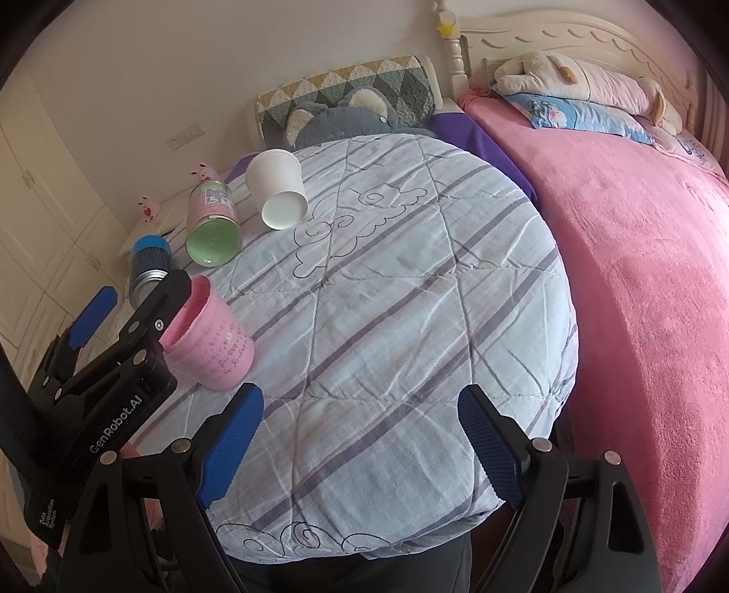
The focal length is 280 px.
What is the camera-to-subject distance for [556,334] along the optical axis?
0.533 ft

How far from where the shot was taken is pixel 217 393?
0.191m

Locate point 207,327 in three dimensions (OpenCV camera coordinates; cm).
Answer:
(-9.7, 1.8, 15.7)

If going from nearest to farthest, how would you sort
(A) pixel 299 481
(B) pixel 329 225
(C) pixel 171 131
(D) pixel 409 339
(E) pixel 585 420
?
1. (A) pixel 299 481
2. (D) pixel 409 339
3. (B) pixel 329 225
4. (E) pixel 585 420
5. (C) pixel 171 131

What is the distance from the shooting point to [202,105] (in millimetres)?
956

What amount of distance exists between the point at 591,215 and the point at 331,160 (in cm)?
48.8

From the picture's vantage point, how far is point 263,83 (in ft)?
3.013

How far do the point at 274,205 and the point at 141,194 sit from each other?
1.755 m

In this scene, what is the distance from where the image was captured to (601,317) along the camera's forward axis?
33.8cm

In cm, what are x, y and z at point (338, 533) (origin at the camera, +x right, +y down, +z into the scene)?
(-1.4, 13.2, 11.7)

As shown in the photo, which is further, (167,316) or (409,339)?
(409,339)

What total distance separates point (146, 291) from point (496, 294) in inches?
13.27

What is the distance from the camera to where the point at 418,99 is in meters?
0.812

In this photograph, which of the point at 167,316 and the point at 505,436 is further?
the point at 167,316

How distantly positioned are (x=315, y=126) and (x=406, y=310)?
0.868 metres

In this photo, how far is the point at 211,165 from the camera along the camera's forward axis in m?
1.223

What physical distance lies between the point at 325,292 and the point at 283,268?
59 millimetres

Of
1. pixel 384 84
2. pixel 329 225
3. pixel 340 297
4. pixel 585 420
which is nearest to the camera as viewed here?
pixel 340 297

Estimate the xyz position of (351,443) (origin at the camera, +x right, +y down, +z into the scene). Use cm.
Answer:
(-0.7, 8.3, 14.6)

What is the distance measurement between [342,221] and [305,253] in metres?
0.051

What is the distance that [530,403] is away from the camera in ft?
0.458

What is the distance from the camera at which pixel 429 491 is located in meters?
0.121

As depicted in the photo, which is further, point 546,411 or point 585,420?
point 585,420
